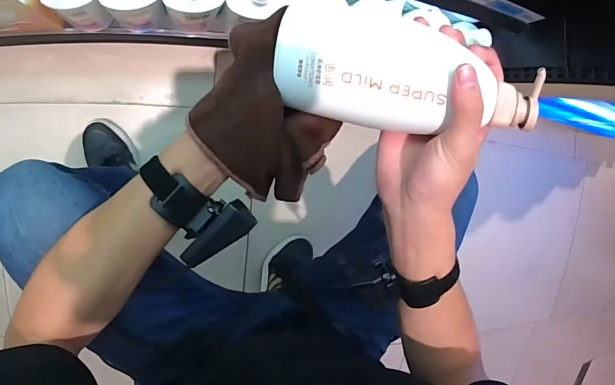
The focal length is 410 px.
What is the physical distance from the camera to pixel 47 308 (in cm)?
27.7

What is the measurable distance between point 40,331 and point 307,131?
0.280 metres

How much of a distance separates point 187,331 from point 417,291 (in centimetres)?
28.3

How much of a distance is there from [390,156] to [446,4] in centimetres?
34.7

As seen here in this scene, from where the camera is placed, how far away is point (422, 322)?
0.403 metres

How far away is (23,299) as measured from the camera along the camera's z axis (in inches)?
11.31

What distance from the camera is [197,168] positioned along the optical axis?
0.311 metres

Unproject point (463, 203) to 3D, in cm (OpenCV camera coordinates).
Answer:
(26.0, 1.7, 64.3)

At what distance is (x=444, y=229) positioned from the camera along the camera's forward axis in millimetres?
330

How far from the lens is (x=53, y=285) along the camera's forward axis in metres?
0.282

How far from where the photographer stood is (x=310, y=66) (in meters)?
0.281

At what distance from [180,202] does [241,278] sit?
0.648m

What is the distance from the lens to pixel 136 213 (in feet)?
0.984

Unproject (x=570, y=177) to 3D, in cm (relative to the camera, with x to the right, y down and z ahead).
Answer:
(91.0, -5.4, 118.8)

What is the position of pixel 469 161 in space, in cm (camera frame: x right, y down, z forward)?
(12.4, -2.3, 29.4)

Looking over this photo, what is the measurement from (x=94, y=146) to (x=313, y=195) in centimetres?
49.3

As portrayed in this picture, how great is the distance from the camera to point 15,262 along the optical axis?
30.8 centimetres
